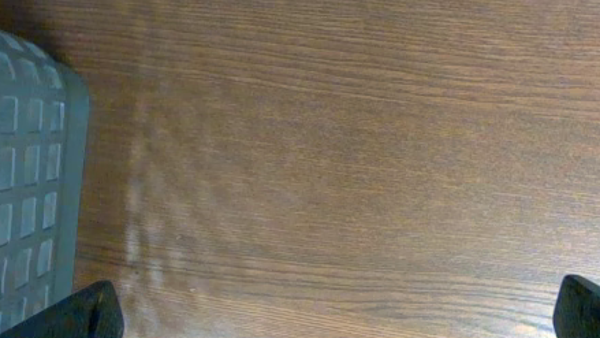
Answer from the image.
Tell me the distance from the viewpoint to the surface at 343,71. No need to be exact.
The estimated depth of the surface at 343,71 from the camera is 343 millimeters.
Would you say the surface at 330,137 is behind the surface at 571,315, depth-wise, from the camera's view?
Yes.
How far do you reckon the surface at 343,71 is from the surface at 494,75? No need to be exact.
Measured in 3D, the distance from the surface at 343,71 to the surface at 494,75 is 114 millimeters.
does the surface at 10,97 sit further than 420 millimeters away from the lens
No.
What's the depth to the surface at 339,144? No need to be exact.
The photo places the surface at 339,144 at a depth of 349 millimeters.
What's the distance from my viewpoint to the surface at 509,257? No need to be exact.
The depth of the surface at 509,257 is 328 millimeters.
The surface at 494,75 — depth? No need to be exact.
The depth of the surface at 494,75 is 318 millimeters.
